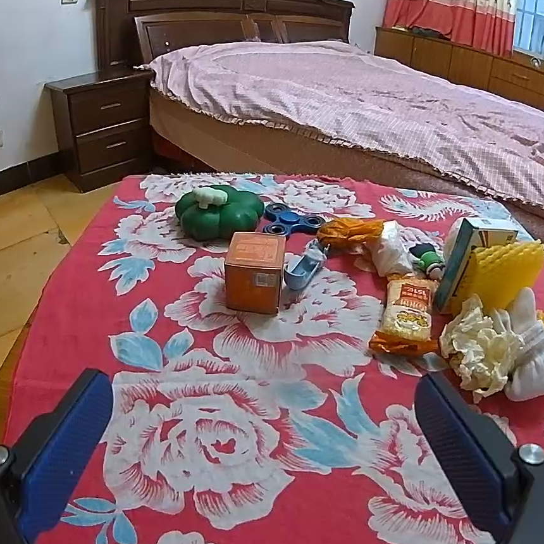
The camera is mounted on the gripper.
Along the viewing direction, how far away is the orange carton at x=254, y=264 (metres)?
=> 0.292 metres
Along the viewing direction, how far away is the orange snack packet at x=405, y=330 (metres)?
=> 0.274 metres
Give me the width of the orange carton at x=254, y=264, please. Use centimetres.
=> 4.4 centimetres
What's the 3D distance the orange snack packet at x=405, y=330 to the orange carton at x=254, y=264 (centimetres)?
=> 12.3 centimetres
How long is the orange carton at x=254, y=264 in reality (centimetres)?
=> 6.5 centimetres
